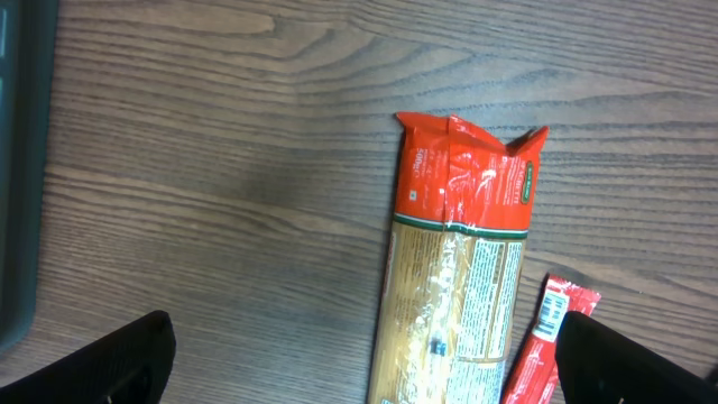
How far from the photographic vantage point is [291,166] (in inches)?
9.66

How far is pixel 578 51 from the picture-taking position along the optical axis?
0.232 m

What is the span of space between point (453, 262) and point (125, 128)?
23.3 centimetres

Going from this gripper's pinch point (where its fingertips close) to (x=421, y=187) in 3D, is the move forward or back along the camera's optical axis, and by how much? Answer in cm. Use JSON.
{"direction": "forward", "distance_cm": 12.0}

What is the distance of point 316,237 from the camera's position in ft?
0.822

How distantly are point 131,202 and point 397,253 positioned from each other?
0.612 feet

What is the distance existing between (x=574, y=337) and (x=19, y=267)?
335 mm

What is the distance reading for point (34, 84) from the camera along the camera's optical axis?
235mm

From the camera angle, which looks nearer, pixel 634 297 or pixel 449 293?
pixel 449 293

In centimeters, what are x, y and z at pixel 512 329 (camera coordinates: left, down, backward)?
(-10.5, 8.8, -25.3)

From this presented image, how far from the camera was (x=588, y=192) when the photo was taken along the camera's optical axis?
0.793ft

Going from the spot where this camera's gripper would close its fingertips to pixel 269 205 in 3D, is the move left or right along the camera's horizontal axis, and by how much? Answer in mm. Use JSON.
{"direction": "left", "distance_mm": 61}

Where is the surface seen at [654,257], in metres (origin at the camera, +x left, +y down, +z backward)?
(-0.200, 0.037, -0.246)

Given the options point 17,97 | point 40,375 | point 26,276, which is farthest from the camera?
point 26,276

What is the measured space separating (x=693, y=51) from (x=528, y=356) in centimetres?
22.4

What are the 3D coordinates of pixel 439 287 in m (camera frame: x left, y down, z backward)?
(-0.046, 0.050, -0.217)

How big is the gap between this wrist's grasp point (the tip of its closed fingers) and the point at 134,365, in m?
0.052

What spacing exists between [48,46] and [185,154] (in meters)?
0.111

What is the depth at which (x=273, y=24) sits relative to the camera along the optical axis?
0.770 ft

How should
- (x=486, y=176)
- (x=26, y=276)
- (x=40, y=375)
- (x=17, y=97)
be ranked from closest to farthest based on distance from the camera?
(x=40, y=375) → (x=486, y=176) → (x=17, y=97) → (x=26, y=276)

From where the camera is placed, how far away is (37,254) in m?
0.259

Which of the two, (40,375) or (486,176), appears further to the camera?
(486,176)

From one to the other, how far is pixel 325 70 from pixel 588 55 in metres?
0.169

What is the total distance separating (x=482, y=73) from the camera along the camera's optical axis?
235 mm

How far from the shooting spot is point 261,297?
257mm

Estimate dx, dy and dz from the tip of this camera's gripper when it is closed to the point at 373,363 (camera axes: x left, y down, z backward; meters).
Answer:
(-0.009, 0.075, -0.152)

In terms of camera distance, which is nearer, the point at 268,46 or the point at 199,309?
the point at 268,46
